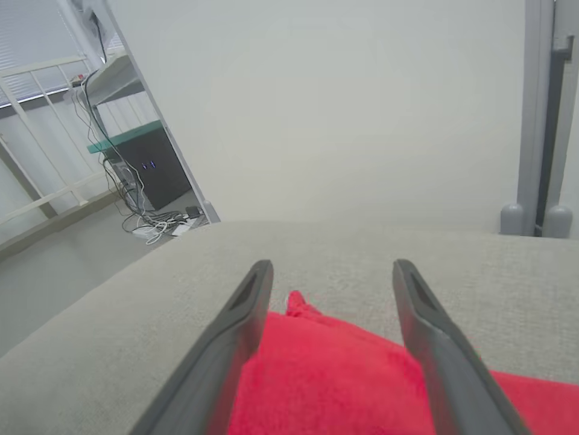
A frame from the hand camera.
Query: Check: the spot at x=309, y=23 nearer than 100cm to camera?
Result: Yes.
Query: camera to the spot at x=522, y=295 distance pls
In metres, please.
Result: That's 0.196m.
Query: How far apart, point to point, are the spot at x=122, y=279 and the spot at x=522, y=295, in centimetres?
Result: Somewhere around 50.7cm.
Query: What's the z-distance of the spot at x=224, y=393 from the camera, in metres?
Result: Roughly 0.067m from the viewpoint.
